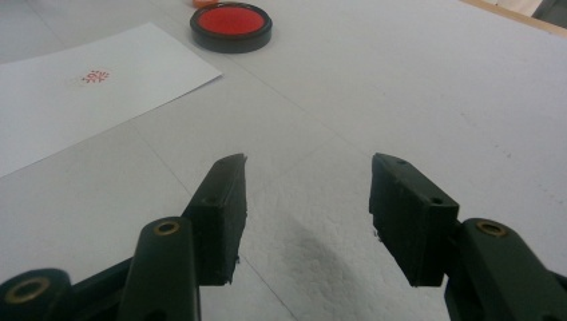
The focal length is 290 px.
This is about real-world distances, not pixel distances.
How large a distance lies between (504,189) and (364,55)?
146 millimetres

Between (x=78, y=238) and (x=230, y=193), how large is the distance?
0.094 m

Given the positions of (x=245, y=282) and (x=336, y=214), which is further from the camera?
(x=336, y=214)

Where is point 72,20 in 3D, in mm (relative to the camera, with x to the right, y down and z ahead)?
(-182, -121, 250)

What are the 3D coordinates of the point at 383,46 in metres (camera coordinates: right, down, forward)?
(0.090, -0.102, 0.259)

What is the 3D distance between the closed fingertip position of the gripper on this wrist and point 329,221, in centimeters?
3.9

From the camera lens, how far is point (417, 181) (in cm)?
7.9

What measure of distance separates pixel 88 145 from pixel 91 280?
0.419 feet

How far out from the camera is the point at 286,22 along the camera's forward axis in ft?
0.910

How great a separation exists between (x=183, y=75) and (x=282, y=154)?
0.101m

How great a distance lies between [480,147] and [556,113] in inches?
3.37

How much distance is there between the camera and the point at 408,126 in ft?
0.626

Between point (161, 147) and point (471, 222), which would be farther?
point (161, 147)

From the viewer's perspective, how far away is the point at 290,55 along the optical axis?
0.237 metres

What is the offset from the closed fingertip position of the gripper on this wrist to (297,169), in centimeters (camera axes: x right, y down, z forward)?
(-0.1, -0.2, 4.9)

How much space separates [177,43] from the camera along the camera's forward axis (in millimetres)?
237

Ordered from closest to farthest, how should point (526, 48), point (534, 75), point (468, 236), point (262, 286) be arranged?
point (468, 236)
point (262, 286)
point (534, 75)
point (526, 48)

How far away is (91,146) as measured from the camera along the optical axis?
0.161m

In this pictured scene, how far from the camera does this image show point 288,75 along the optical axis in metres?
0.219

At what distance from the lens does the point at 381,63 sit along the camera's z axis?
0.788ft

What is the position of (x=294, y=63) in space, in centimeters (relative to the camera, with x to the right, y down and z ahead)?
(0.9, -7.6, 23.0)

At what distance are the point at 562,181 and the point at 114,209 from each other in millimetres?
245

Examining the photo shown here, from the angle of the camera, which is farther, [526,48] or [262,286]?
[526,48]

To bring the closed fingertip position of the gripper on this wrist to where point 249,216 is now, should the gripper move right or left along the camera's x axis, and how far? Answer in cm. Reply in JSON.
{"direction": "left", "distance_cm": 2.5}

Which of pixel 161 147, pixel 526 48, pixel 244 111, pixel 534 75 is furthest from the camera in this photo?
pixel 526 48

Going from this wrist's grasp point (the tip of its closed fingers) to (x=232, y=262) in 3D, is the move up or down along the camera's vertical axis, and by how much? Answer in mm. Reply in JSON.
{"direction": "down", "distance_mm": 21}

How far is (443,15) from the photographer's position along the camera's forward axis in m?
0.314
